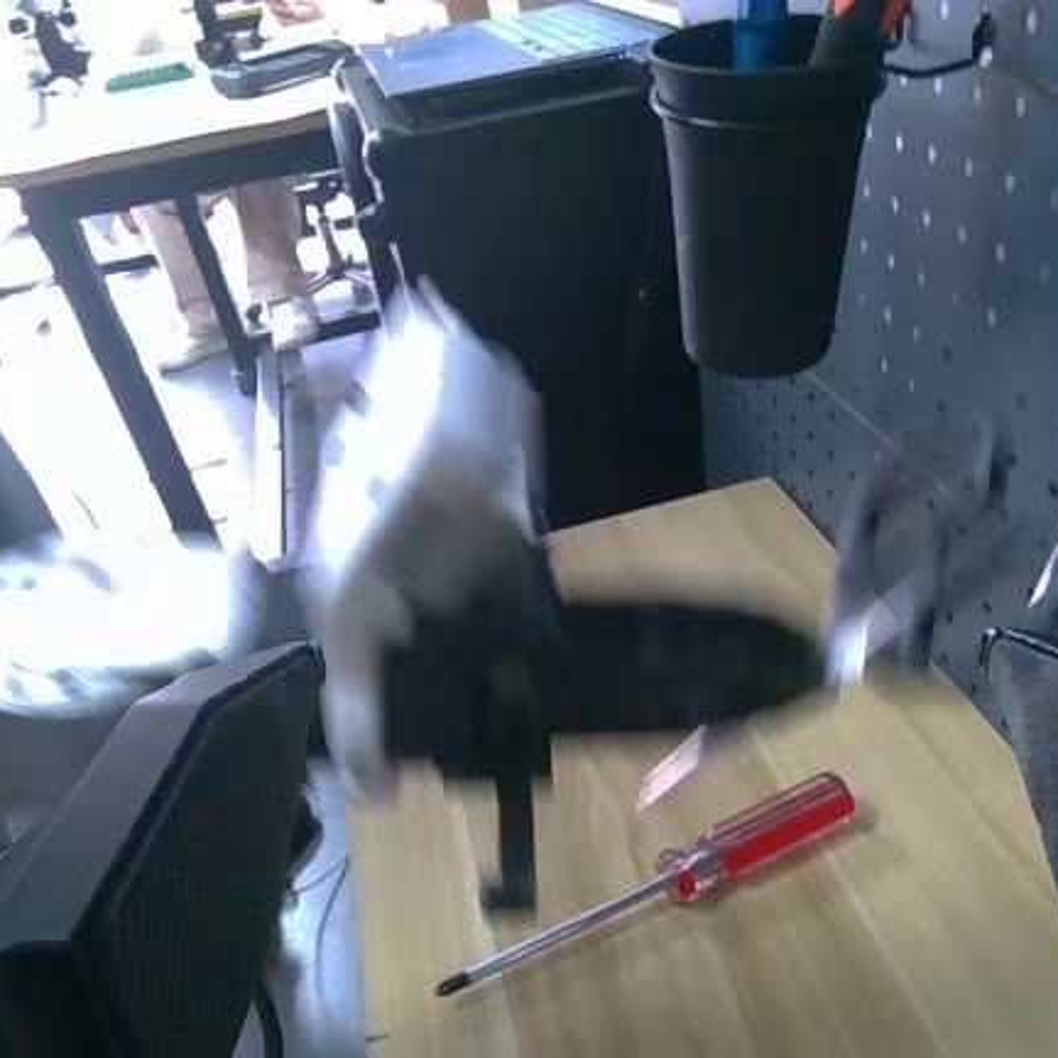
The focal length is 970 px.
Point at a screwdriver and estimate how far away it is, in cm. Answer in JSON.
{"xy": [753, 838], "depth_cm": 38.9}
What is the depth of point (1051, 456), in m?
0.362
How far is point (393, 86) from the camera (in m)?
0.725
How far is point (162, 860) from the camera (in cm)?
6.8
